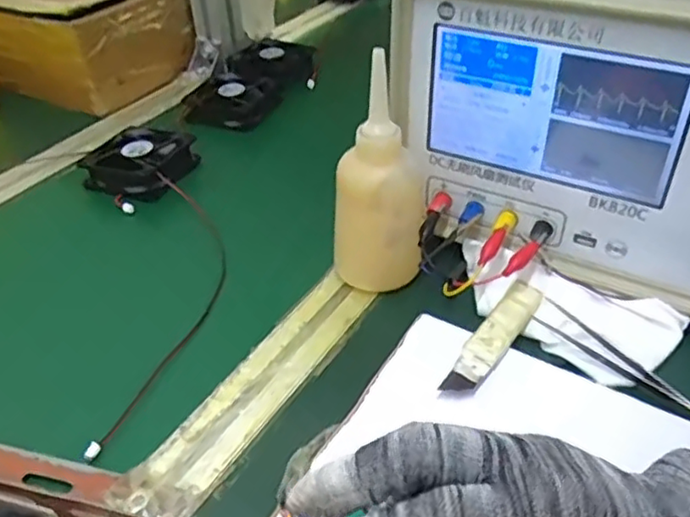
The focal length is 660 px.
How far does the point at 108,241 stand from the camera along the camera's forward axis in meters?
0.571

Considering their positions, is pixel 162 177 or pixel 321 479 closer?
pixel 321 479

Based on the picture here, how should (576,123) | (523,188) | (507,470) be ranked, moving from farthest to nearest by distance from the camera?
(523,188) > (576,123) > (507,470)

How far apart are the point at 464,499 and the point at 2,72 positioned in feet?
2.244

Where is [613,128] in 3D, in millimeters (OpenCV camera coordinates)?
(161, -78, 393)

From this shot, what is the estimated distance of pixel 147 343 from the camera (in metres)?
0.579

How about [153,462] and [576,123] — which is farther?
[576,123]

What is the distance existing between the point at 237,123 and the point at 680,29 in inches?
17.19

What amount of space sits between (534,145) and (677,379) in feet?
0.557

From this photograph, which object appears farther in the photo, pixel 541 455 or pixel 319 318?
pixel 319 318

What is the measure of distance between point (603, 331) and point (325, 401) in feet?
0.597

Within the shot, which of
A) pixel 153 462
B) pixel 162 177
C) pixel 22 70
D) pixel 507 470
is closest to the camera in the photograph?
pixel 507 470

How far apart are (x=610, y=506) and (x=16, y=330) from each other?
0.494m

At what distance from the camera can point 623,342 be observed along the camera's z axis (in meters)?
0.412

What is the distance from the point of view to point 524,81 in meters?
0.404

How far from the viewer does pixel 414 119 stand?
458 mm

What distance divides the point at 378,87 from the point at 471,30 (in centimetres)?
6.7

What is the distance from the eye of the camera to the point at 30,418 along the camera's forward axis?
54.5 cm

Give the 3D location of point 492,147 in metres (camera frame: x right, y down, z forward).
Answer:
(0.099, -0.075, 0.441)

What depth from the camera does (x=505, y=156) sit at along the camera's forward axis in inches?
17.29

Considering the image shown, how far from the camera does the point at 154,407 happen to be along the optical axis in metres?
0.569

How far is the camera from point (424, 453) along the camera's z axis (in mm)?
229

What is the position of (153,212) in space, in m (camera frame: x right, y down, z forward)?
(-0.169, -0.041, 0.576)
